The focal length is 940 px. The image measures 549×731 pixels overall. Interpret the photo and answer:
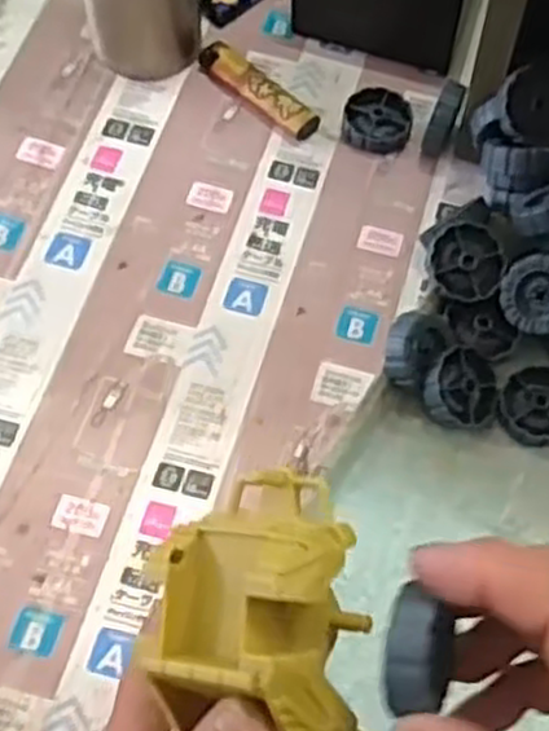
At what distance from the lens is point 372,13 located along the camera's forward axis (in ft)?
1.84

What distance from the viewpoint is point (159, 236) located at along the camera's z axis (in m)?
0.51

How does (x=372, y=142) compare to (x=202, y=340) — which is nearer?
(x=202, y=340)

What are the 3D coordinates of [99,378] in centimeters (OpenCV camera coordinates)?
(-8.5, 0.7, 47.1)

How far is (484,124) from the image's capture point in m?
0.49

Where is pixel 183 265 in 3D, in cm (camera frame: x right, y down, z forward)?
(-4.7, -5.1, 50.5)

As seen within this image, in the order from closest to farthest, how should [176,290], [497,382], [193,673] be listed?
[193,673]
[497,382]
[176,290]

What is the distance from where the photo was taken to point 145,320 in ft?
1.60

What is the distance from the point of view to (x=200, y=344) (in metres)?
0.48

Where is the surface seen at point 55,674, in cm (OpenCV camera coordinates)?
(-9.3, 13.2, 40.2)

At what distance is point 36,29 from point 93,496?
0.29 m

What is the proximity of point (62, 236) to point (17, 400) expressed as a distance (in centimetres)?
9.7

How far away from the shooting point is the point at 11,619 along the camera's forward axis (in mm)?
414

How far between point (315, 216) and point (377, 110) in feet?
0.25

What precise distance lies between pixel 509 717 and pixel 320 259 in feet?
0.93

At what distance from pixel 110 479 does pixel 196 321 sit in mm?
95

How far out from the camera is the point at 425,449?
17.45 inches

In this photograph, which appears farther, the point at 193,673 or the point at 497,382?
the point at 497,382

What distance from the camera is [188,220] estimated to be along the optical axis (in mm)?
518

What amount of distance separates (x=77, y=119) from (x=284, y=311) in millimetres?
168

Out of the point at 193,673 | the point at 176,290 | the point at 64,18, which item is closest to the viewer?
the point at 193,673

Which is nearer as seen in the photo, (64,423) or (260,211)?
(64,423)

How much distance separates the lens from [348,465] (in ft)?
1.43
